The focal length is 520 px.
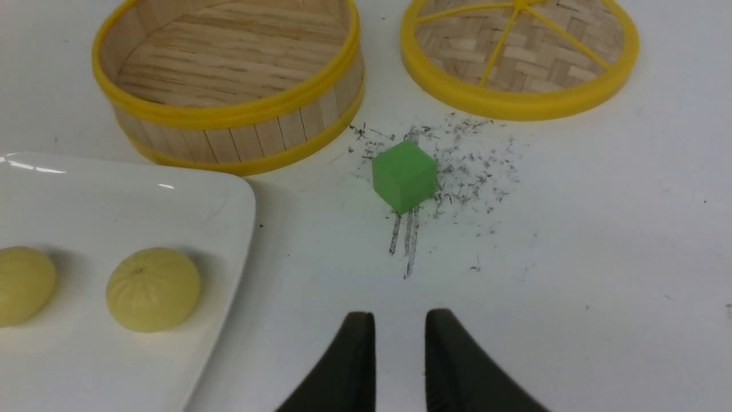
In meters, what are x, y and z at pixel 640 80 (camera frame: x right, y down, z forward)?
(0.235, -0.121, 0.466)

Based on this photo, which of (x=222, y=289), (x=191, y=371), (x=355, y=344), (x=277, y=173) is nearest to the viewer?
(x=355, y=344)

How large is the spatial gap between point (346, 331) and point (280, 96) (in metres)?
0.297

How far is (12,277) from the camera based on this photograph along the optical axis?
1.020 ft

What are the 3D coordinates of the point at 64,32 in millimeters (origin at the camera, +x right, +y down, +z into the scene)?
(-339, -199, 564)

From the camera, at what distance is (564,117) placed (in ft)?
1.447

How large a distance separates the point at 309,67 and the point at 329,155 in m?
0.085

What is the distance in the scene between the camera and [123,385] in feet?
1.002

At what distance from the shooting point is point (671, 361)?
11.99 inches

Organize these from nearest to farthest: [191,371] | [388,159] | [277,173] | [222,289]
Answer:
[191,371], [222,289], [388,159], [277,173]

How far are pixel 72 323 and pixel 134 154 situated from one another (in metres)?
0.159

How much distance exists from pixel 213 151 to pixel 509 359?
256mm

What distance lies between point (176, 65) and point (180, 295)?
0.812ft

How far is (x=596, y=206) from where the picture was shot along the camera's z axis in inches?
14.94

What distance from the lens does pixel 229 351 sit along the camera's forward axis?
322mm

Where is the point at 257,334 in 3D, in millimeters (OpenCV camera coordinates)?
(-75, 75, 328)

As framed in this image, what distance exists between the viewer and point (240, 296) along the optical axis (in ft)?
1.137

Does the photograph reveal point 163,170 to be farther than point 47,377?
Yes

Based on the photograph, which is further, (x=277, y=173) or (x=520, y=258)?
(x=277, y=173)

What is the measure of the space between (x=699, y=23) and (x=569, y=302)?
0.368 m

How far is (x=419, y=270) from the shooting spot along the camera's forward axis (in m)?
0.352

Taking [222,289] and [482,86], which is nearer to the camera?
[222,289]

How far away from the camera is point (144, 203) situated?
0.391 metres
